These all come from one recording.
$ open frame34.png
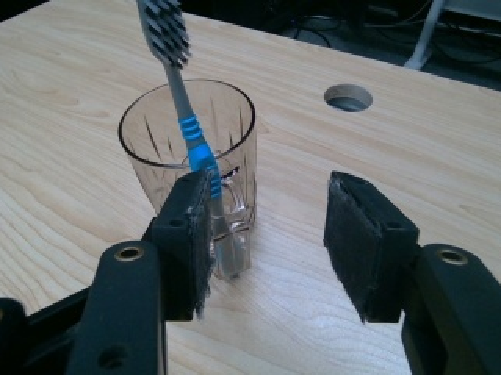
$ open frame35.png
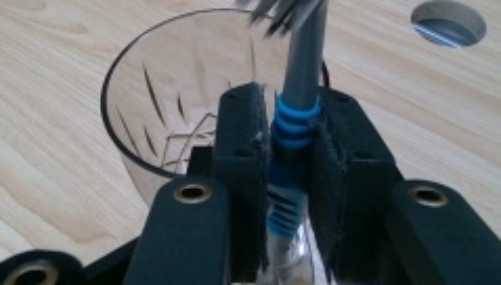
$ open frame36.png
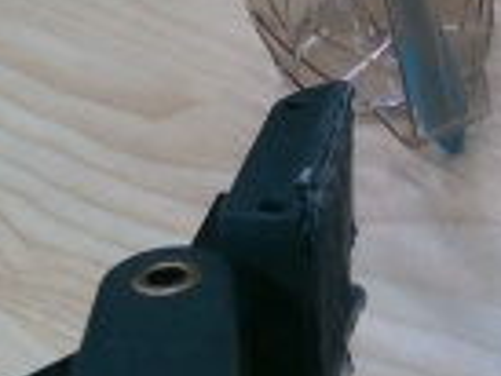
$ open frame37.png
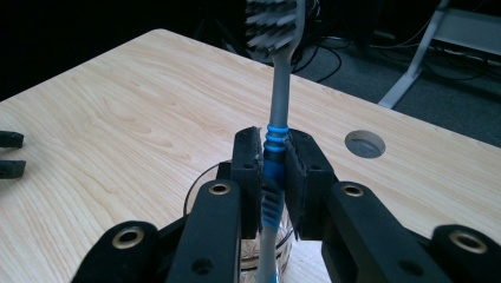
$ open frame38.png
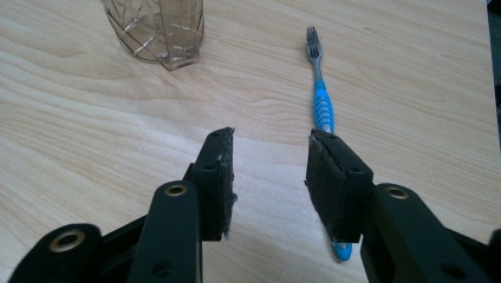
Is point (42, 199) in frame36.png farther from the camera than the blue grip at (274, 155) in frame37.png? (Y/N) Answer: Y
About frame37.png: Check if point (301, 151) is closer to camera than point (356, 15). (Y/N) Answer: Y
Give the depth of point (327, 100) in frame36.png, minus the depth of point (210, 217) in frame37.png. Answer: 3.9 cm
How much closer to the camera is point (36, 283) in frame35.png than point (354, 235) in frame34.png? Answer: 2.4 cm
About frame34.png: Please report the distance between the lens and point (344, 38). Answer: 174.6 cm
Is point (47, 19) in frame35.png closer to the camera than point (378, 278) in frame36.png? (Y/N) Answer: N
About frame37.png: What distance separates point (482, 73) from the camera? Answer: 146.4 cm
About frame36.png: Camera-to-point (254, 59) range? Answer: 27.2 cm
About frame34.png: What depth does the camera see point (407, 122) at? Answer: 33.2 cm
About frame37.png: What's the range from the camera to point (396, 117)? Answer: 36.0 cm
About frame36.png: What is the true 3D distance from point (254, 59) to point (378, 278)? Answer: 9.9 cm
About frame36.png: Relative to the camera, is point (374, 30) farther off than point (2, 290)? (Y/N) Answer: N
